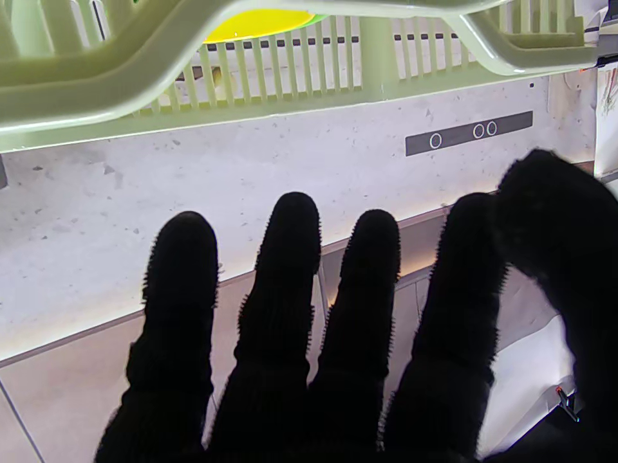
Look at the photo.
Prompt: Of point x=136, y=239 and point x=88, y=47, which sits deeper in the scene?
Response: point x=136, y=239

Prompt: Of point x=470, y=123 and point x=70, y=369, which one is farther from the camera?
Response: point x=470, y=123

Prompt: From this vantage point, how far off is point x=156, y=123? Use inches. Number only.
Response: 15.0

